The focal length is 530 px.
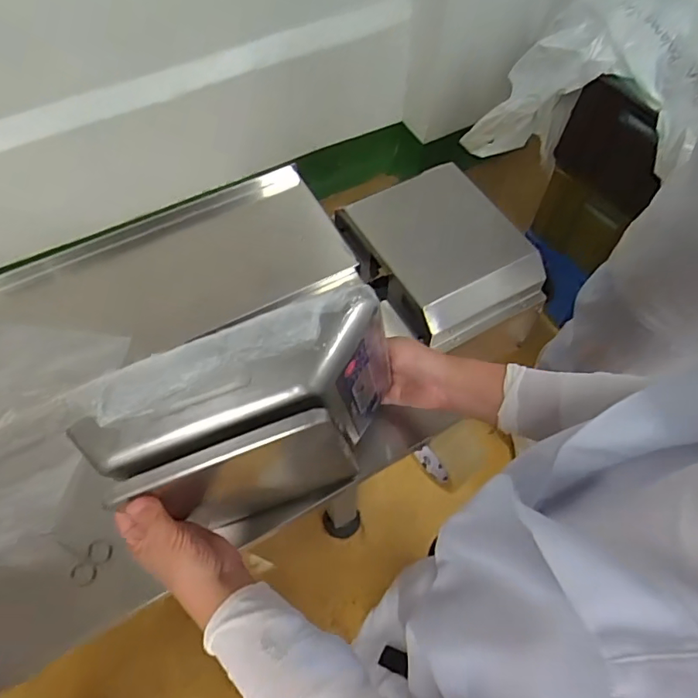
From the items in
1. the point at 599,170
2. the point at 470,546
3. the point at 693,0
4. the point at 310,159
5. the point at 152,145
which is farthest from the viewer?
the point at 310,159

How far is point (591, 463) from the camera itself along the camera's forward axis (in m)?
0.319

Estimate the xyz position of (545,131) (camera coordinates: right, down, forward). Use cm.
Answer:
(53.3, -58.9, 144.7)

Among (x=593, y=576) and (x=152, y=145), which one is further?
(x=152, y=145)

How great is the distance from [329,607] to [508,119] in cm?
132.5

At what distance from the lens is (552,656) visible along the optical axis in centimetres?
23.5

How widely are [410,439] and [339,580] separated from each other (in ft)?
2.802

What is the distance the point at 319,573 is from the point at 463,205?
3.269ft

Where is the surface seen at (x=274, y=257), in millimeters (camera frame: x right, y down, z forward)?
(-112, -138, 801)

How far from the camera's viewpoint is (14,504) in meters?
0.613

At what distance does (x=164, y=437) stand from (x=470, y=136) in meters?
1.326

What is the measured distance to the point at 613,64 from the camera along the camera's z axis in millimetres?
1099

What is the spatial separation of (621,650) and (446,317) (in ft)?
1.844

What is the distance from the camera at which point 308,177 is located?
2030mm

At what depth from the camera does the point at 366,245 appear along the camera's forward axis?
803mm

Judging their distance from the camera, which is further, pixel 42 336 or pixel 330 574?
pixel 330 574

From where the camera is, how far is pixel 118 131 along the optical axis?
1593mm

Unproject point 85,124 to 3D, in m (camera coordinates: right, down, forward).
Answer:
(-0.753, -0.641, 1.524)

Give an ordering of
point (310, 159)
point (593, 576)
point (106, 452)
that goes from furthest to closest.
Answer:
point (310, 159)
point (106, 452)
point (593, 576)

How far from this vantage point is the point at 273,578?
1.330 m

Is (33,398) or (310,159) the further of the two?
(310,159)

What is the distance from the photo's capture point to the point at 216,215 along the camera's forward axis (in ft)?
2.726
